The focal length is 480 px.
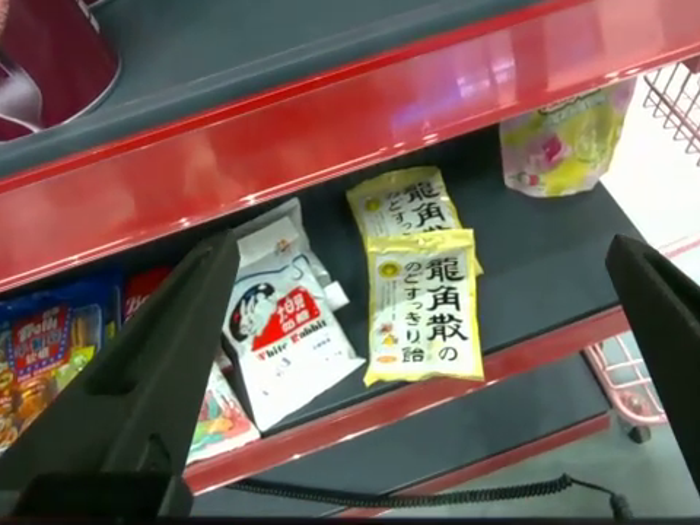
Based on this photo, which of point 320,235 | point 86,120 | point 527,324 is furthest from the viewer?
point 320,235

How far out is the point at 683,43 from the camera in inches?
7.89

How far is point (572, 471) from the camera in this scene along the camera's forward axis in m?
0.898

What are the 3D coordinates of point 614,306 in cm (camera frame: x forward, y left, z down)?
(54.0, -30.9, 5.2)

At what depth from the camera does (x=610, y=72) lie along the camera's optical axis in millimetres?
202

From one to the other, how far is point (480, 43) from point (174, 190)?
0.441 feet

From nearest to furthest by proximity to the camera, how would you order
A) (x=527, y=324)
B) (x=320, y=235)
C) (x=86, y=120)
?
(x=86, y=120) → (x=527, y=324) → (x=320, y=235)

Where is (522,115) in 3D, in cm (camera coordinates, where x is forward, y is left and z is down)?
(56.1, -20.5, -17.3)

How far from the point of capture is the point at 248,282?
23.27 inches

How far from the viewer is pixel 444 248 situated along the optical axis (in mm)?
595

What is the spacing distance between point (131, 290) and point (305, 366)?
287mm

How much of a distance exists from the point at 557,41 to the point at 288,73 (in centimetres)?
10.9

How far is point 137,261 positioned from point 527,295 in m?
0.518

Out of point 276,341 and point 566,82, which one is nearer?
point 566,82

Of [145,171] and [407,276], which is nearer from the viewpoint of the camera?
[145,171]

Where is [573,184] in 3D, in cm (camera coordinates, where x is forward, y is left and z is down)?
(60.7, -29.0, -10.1)

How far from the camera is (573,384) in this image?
872mm

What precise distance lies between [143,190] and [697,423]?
193mm

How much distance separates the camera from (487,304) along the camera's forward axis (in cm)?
56.9

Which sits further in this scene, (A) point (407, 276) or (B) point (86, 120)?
(A) point (407, 276)

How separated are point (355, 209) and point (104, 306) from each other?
0.347 m

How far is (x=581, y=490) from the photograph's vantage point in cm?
88.3

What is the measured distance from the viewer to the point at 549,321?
1.784 feet
